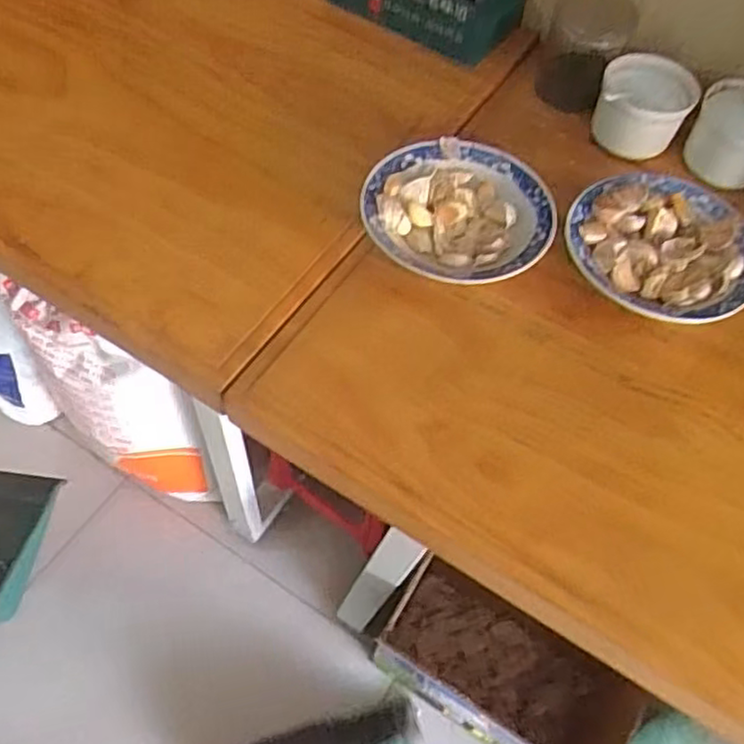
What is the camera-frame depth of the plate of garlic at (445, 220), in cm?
64.1
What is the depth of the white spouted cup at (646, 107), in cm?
73.9
